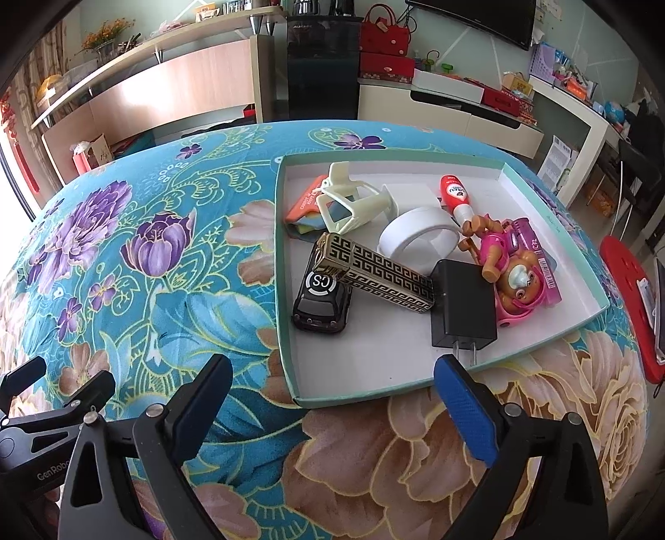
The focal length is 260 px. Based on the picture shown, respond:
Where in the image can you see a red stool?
(632, 291)

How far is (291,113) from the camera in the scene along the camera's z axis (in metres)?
1.016

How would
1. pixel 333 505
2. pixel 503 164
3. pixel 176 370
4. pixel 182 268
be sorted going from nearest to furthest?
1. pixel 333 505
2. pixel 176 370
3. pixel 182 268
4. pixel 503 164

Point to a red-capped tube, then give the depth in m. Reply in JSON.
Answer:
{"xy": [455, 195], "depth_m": 0.215}

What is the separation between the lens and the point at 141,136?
106.2 centimetres

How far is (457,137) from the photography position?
343 mm

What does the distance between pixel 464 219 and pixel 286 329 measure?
0.585 feet

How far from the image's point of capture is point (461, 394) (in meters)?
0.080

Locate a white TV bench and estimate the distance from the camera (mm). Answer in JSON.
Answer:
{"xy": [457, 112], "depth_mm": 1014}

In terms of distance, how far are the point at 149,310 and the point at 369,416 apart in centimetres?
17.5

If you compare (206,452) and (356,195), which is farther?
(356,195)

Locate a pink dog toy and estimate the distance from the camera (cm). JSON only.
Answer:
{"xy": [515, 274], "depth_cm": 13.7}

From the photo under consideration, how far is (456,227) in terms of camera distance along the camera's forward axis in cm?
15.5

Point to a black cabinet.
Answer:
(322, 62)

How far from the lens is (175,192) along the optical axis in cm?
24.6

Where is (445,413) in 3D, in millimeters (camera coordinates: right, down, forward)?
(67, 75, 126)

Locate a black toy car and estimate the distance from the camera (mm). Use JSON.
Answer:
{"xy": [322, 301], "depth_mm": 140}

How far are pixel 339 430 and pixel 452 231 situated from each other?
15.0cm

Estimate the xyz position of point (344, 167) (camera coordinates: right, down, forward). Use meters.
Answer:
(0.010, -0.092, 0.182)

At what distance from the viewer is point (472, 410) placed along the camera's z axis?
0.231 feet

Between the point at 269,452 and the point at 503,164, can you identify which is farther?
the point at 503,164

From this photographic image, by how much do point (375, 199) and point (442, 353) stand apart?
0.119m

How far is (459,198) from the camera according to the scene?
0.211 meters
